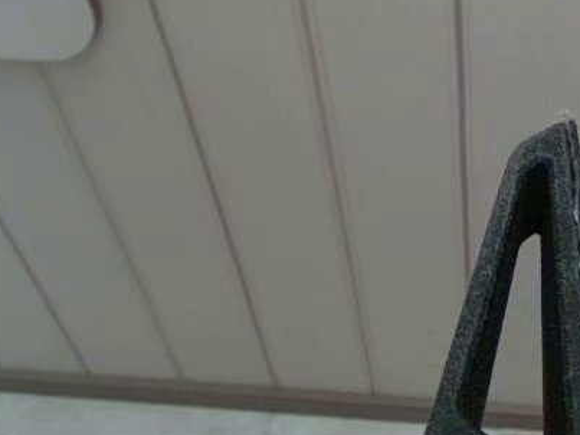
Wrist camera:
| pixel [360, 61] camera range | 77.1 cm. |
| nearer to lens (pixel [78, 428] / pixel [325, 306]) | Pixel [325, 306]. |
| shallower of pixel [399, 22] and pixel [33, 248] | Pixel [399, 22]. |
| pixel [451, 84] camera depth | 76.6 cm. |
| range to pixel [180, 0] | 76.7 cm. |
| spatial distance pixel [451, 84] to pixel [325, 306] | 35.2 cm. |
